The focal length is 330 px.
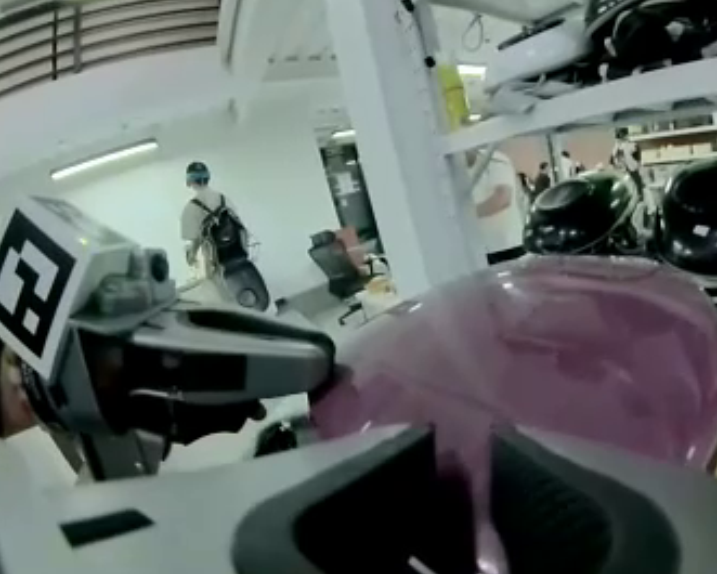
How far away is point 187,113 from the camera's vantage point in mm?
3639

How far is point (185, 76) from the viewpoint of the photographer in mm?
2708

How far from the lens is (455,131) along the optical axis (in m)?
0.755

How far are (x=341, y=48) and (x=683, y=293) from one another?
1073mm

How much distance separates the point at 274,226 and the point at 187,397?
4311 millimetres

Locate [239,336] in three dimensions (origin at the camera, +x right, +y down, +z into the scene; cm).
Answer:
(-6.4, 2.6, 18.0)

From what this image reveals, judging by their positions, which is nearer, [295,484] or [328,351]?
[295,484]

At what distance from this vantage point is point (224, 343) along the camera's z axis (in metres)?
0.169

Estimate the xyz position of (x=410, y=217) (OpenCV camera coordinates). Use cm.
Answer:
(13.6, -18.8, 87.0)

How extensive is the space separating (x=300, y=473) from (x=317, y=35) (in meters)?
3.325

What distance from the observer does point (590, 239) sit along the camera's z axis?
0.664 m

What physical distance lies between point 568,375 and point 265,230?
4.389 meters

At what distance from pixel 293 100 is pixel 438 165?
13.115ft

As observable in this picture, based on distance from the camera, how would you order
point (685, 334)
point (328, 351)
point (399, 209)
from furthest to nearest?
point (399, 209) → point (328, 351) → point (685, 334)

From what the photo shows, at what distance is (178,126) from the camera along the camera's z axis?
145.44 inches

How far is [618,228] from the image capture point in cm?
65.9

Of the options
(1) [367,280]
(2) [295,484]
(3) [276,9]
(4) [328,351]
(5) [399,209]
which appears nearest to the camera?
(2) [295,484]

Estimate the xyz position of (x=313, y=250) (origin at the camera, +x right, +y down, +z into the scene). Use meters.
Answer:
(-0.540, -0.426, 3.952)

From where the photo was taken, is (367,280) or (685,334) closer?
(685,334)

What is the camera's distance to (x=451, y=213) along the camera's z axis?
868 millimetres

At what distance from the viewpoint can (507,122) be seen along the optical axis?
57.7 centimetres
